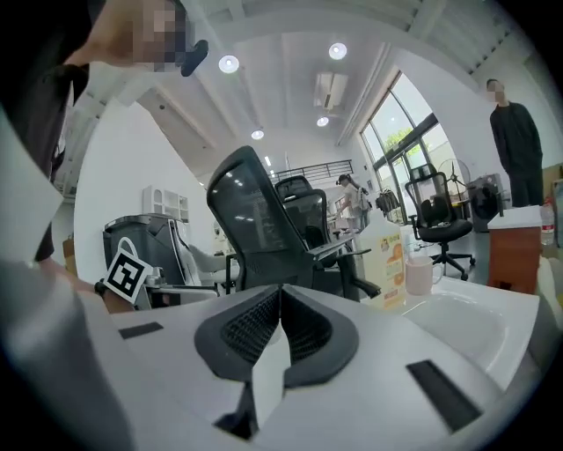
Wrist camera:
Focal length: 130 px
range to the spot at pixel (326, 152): 529 cm
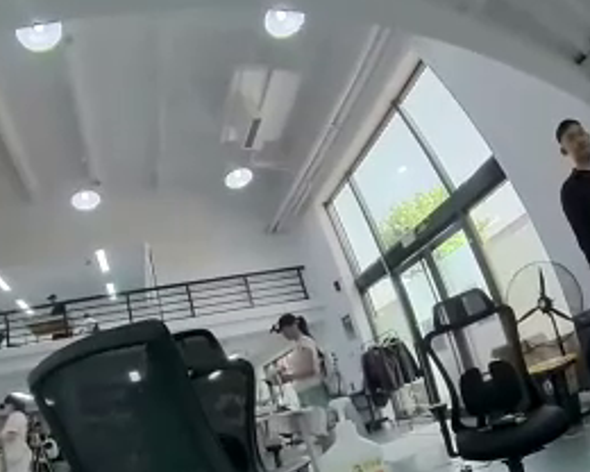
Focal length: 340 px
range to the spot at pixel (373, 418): 526 cm
